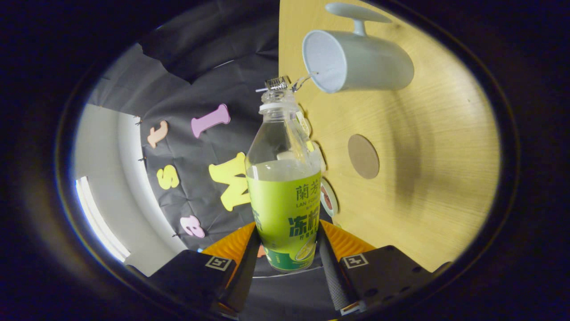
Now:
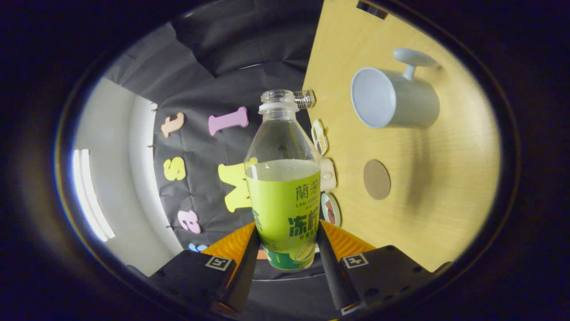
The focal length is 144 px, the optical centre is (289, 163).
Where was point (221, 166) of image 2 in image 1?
[211, 166]
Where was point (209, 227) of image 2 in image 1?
[212, 229]
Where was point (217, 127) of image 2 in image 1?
[200, 129]
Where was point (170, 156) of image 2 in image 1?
[161, 166]
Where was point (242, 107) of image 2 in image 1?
[221, 104]
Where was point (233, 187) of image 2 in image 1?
[227, 185]
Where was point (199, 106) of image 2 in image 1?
[180, 111]
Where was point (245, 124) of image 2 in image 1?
[227, 120]
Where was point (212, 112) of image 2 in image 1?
[193, 114]
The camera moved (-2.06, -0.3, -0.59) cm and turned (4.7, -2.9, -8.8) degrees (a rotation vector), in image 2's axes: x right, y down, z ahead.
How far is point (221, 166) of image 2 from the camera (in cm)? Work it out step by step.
Same point in image 1: (211, 166)
Lens distortion: too large to triangulate
Depth by eye ~ 81.8 cm
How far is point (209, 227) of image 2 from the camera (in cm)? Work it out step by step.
Same point in image 1: (212, 229)
Lens distortion: too large to triangulate
Depth by eye ~ 82.6 cm
